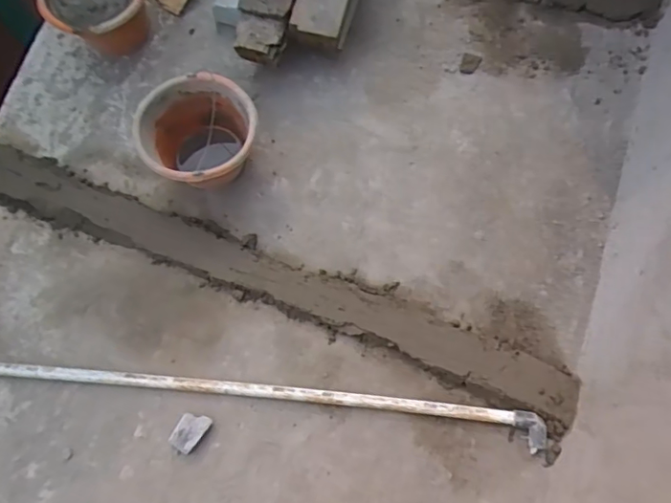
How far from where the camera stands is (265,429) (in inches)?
47.37

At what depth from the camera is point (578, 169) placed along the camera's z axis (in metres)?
1.35

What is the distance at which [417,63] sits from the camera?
1459 mm

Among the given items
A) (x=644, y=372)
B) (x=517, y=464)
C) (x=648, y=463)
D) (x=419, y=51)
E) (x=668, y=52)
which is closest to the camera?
(x=648, y=463)

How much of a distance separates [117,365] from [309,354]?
1.448ft

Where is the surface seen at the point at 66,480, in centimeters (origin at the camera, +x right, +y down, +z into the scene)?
(-57.0, 48.6, 120.2)

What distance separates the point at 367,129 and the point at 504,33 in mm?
449

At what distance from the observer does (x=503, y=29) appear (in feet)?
4.82

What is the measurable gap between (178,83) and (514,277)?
0.88 m

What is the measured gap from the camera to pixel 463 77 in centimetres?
144.8

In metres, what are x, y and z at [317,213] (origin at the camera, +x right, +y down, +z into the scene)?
(-0.043, -0.091, 1.355)

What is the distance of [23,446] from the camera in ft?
3.93

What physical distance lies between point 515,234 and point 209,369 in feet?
2.52

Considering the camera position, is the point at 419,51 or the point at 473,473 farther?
the point at 419,51

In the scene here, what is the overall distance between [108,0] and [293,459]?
114.1cm

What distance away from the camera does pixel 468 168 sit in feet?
4.50

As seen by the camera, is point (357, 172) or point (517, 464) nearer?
point (517, 464)

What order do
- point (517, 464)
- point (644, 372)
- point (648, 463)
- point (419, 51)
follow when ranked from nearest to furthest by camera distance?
point (648, 463)
point (644, 372)
point (517, 464)
point (419, 51)

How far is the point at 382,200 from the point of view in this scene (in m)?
1.37

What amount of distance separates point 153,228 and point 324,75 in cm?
56.9

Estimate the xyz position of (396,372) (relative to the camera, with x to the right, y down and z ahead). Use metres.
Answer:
(0.134, 0.265, 1.239)

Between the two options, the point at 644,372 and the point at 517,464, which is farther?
the point at 517,464

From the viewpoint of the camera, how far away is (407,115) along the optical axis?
4.674 ft
